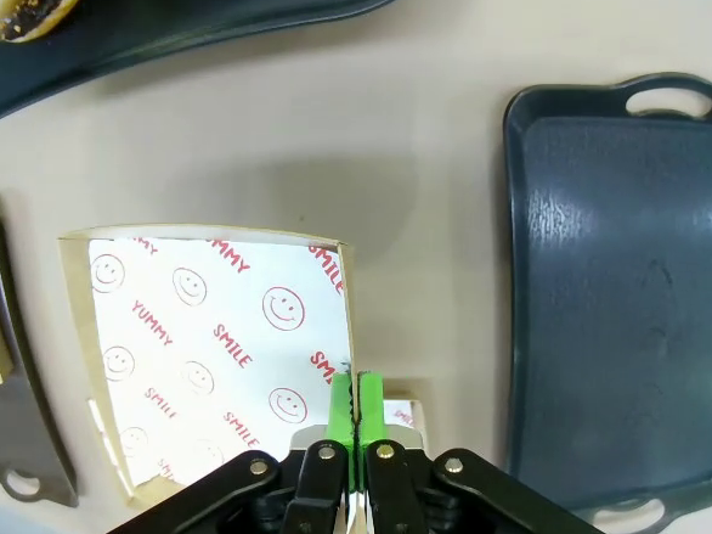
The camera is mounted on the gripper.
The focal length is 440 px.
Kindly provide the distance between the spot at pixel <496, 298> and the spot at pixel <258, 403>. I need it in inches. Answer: About 8.5in.
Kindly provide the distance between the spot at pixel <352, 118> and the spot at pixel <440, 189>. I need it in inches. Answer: About 3.2in.
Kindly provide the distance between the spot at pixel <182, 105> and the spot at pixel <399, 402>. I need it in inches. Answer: About 11.6in.
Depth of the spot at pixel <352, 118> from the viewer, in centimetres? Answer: About 30.6cm.
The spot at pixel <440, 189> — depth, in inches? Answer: About 12.2in.
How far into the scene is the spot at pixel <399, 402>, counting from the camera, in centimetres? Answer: About 33.9cm.
